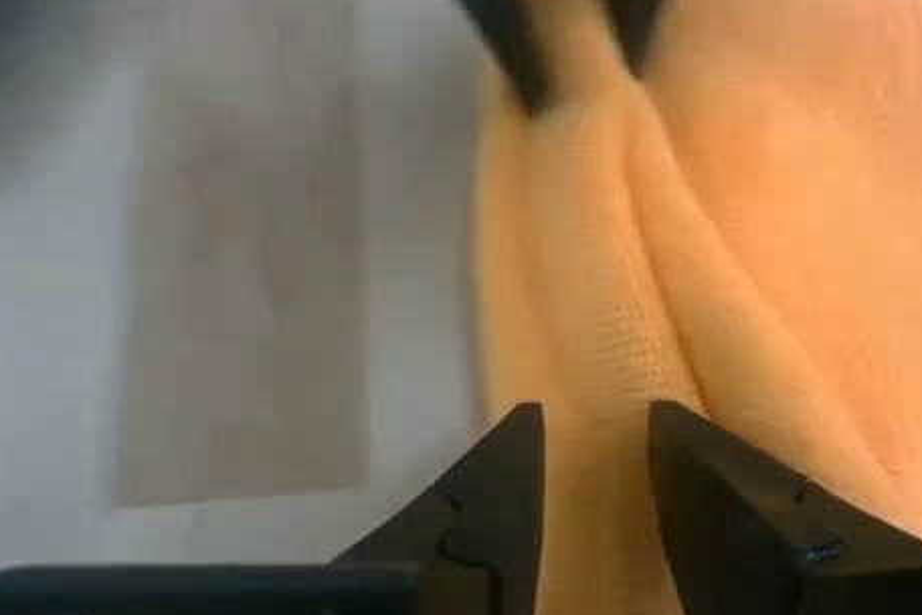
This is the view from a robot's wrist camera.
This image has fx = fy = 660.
end effector to the bright orange microfiber towel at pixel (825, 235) axial ... 5.2 centimetres.
the bright orange microfiber towel height off gripper centerline, wrist view ... Up 1.9 centimetres.
L/R of the bright orange microfiber towel w.r.t. gripper ... Right.
